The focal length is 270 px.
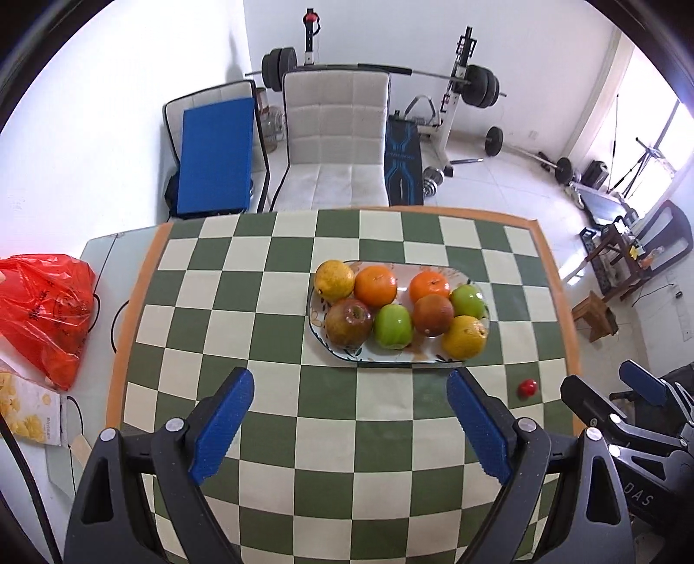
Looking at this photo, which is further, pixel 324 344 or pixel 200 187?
pixel 200 187

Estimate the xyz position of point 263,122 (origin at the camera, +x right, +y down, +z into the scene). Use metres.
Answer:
(-0.624, -1.261, 1.590)

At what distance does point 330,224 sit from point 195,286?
275 mm

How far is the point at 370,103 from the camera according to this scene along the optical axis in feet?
2.643

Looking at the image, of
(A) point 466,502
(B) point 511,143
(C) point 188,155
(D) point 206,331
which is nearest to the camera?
(A) point 466,502

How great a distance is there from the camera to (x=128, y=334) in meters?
0.369

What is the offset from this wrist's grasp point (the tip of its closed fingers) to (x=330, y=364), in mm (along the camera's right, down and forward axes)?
(-26, 65, 240)

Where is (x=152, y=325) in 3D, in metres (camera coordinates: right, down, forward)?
(-0.355, 0.056, 0.382)

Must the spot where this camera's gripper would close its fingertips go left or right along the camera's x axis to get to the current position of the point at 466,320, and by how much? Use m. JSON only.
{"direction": "right", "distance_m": 0.157}

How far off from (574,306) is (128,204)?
7.442 ft

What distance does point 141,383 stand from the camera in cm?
33.3

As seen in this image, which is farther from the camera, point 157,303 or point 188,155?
point 188,155

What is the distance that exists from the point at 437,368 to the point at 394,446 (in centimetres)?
13.0

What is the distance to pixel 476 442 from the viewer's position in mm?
80

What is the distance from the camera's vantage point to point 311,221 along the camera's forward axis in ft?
1.600

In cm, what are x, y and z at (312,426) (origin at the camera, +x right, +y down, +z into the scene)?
(-5.0, 18.1, 32.9)

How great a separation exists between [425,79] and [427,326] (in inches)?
81.32

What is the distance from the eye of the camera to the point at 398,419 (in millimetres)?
336

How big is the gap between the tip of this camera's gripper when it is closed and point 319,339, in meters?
0.229

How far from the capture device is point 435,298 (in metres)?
0.333

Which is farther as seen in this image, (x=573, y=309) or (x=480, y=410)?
(x=573, y=309)

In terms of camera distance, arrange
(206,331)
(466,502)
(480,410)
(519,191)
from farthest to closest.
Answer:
1. (519,191)
2. (206,331)
3. (466,502)
4. (480,410)

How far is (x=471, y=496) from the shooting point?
0.908 ft

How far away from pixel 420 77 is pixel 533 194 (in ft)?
4.276

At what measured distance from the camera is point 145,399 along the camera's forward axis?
322mm

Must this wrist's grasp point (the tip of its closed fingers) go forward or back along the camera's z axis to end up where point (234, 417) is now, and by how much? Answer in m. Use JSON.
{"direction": "back", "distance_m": 0.039}

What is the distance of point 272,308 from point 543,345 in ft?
1.583
